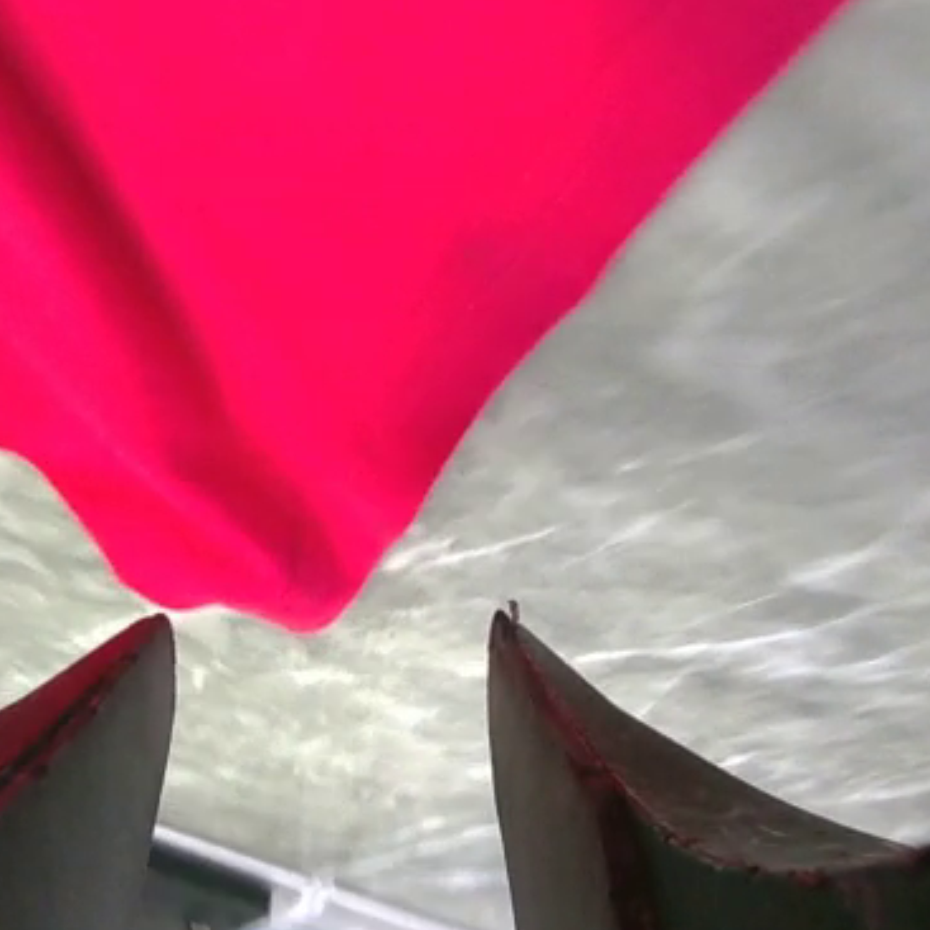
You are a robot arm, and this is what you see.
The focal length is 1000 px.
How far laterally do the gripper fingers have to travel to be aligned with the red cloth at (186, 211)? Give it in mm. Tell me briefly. Approximately 24 millimeters left.
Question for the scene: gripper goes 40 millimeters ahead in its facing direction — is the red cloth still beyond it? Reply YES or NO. YES
